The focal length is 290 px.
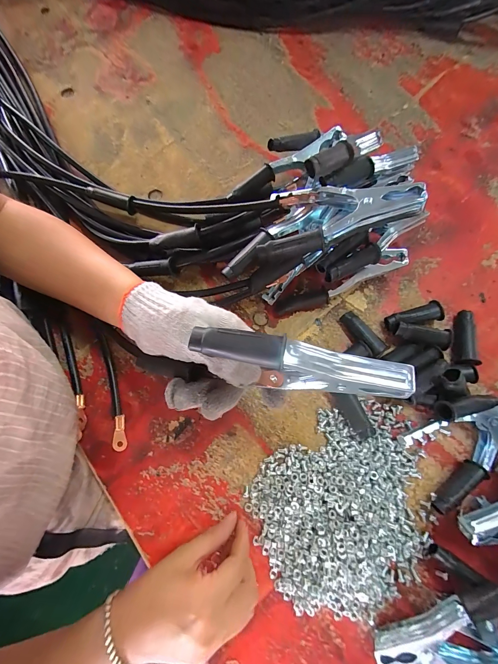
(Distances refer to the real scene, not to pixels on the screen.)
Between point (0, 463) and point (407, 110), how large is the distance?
62.6cm

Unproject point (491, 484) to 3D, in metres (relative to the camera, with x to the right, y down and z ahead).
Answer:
(0.252, 0.158, 0.297)

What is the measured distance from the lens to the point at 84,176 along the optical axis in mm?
392

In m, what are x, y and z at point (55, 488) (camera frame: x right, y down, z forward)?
(-0.179, 0.146, 0.265)

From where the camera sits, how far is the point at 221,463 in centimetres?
31.3

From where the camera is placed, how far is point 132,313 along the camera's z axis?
236 millimetres

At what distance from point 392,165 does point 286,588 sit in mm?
477

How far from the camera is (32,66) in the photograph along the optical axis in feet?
1.545

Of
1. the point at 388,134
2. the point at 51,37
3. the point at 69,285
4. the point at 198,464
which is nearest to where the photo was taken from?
the point at 69,285

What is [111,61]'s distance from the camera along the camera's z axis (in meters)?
0.464

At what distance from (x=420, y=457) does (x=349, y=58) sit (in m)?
0.591

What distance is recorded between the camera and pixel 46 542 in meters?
0.304

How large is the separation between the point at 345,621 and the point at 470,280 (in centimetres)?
40.1

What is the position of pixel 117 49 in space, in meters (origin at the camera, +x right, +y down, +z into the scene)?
(-0.217, -0.464, 0.470)

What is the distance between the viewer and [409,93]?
0.441m

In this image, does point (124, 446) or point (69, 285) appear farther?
point (124, 446)

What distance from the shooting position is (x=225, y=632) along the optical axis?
0.223 m

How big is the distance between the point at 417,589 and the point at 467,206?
457 mm

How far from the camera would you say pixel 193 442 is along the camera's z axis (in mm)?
319

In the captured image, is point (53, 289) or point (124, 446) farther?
point (124, 446)

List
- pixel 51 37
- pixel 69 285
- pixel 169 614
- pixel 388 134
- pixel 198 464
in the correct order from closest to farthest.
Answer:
pixel 169 614, pixel 69 285, pixel 198 464, pixel 388 134, pixel 51 37

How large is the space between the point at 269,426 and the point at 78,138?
0.496 metres

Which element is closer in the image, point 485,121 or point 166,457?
point 166,457
